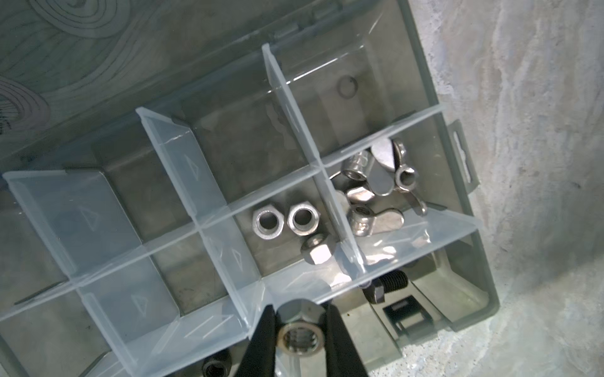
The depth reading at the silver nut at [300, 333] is 9 cm.
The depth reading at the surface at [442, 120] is 12 cm.
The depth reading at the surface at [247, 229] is 17 cm.
